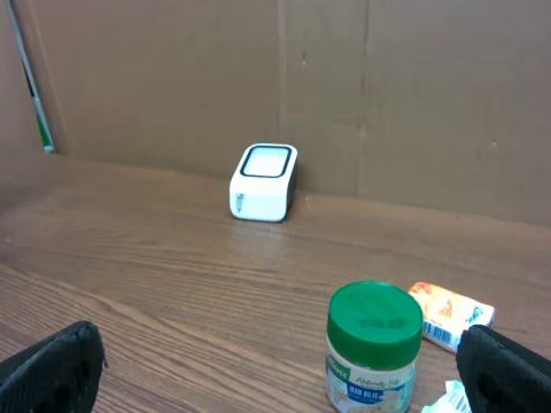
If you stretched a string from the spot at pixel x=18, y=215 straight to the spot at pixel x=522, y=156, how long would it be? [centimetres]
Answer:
78.5 cm
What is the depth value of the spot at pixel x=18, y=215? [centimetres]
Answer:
62.5 cm
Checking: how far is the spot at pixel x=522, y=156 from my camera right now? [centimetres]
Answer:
50.7 cm
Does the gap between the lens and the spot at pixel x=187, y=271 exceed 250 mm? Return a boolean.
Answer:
True
